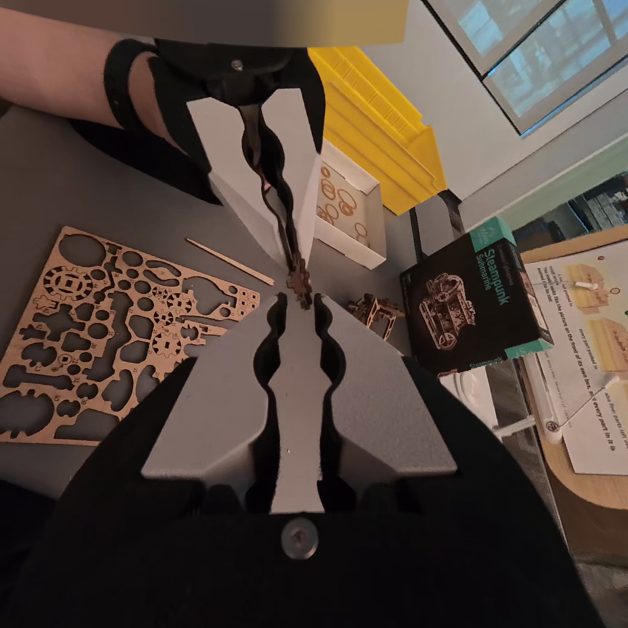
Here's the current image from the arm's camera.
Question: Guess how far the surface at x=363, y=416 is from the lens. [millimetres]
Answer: About 75 mm

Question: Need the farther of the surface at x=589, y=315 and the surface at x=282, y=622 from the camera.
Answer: The surface at x=589, y=315

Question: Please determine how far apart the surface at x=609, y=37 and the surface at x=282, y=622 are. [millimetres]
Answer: About 3817 mm

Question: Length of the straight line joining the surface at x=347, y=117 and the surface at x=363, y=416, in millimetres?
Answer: About 523 mm

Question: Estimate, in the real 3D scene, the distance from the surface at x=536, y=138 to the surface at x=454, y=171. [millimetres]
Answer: About 694 mm

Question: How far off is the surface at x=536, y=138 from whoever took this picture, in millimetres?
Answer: About 2954 mm

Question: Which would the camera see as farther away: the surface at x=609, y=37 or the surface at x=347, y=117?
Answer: The surface at x=609, y=37

